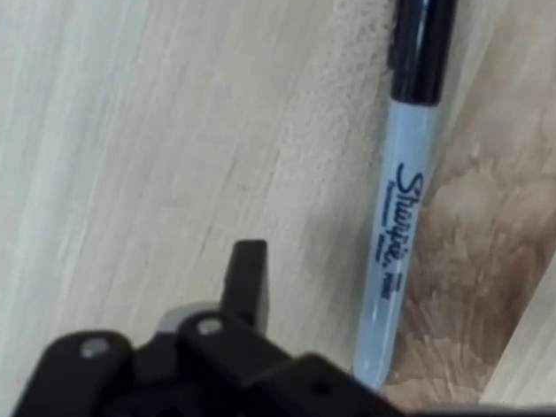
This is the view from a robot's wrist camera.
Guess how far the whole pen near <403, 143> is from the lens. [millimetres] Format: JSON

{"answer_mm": 163}

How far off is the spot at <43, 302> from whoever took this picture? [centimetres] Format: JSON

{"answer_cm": 19.3}

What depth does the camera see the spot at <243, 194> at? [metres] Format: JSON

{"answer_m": 0.181}

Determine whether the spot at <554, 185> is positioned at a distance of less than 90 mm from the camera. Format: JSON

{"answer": false}

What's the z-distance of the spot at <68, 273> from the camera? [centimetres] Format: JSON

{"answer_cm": 19.0}

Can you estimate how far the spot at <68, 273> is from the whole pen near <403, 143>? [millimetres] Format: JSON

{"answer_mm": 101}

